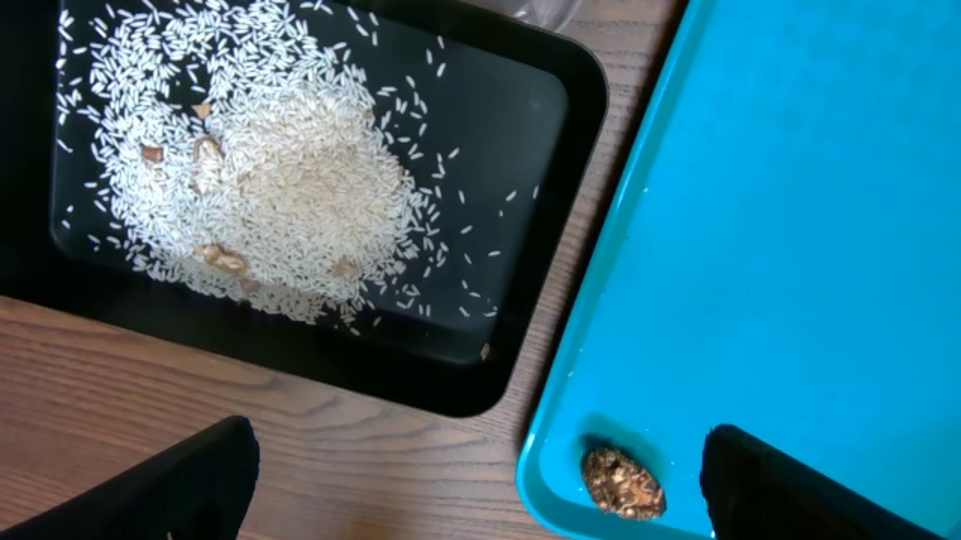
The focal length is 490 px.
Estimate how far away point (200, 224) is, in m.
0.257
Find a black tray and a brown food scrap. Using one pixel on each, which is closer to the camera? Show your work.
Black tray: at (518, 96), depth: about 23.9 cm
Brown food scrap: at (625, 489), depth: about 27.6 cm
Comparison: 23.9 < 27.6
Closer to the camera: black tray
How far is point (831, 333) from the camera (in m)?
0.276
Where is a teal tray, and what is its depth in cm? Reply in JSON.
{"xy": [766, 321], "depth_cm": 27.4}
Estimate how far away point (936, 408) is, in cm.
29.0
